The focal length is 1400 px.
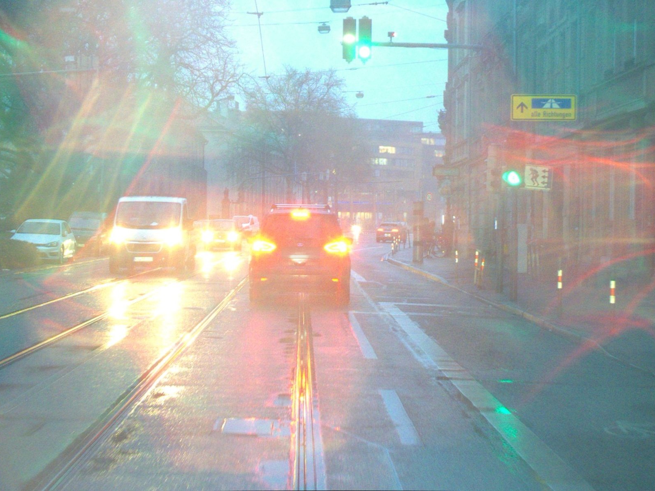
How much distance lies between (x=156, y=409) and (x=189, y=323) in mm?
9020

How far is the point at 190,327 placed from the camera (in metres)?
19.3

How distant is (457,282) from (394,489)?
20876 mm

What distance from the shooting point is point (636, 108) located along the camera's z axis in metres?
28.4

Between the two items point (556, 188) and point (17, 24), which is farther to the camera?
point (17, 24)

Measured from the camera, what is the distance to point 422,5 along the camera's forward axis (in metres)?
28.5

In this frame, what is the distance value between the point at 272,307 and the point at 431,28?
754cm

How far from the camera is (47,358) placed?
1458cm

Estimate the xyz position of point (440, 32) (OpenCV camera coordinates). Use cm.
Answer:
(230, -433, 2868)

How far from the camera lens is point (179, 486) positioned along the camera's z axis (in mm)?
8216

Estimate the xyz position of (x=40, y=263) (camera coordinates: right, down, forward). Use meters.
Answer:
(-8.37, 0.53, 40.91)

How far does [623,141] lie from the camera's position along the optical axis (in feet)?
101

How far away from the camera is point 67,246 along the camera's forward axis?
150 feet

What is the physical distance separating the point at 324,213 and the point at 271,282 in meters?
1.53

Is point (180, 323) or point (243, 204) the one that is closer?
point (180, 323)

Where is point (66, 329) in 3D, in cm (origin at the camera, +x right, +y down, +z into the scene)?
(-346, 111, 1863)

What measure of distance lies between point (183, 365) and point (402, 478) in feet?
20.9

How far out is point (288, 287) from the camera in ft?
80.9

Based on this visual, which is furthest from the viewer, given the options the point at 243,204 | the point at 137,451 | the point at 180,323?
the point at 243,204

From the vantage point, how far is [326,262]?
80.6 ft

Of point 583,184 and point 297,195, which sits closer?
point 297,195

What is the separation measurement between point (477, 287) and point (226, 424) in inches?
737

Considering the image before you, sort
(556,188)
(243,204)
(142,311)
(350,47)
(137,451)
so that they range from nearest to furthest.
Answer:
(137,451) < (142,311) < (243,204) < (350,47) < (556,188)
